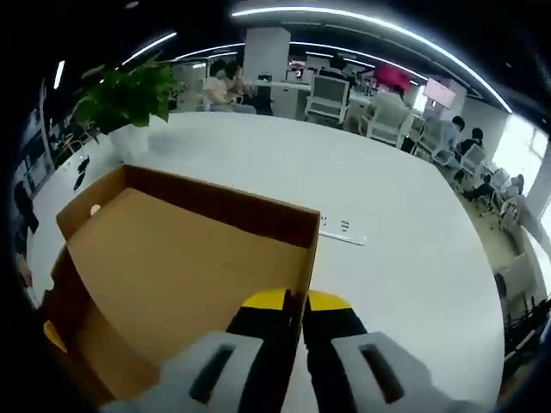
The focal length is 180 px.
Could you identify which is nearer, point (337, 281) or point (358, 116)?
point (337, 281)

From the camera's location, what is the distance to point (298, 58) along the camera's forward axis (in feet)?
11.204

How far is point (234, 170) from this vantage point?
1.324ft

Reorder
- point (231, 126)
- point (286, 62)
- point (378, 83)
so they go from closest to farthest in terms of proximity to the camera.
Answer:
point (231, 126) < point (378, 83) < point (286, 62)

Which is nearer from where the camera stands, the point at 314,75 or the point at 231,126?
the point at 231,126

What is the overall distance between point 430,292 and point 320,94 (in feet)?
7.531

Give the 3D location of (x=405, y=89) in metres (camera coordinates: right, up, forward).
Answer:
(1.848, 1.922, 1.972)

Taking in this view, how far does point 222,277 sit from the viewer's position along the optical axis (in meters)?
0.147

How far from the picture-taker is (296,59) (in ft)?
11.294

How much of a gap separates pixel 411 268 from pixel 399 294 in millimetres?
65

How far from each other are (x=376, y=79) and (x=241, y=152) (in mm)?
2999

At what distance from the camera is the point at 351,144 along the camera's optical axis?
635 millimetres

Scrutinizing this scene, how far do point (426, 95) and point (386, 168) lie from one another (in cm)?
290.4

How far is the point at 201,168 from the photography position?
40.1 cm

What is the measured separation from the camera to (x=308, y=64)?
11.452ft

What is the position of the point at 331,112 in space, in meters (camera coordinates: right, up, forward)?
(0.524, 1.233, 2.007)

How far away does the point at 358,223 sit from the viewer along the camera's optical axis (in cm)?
32.0

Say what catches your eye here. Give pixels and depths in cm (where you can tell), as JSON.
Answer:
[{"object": "white table", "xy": [413, 258], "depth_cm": 26.8}, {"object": "potted green plant", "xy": [129, 95]}, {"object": "white power strip", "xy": [343, 231], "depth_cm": 30.2}]
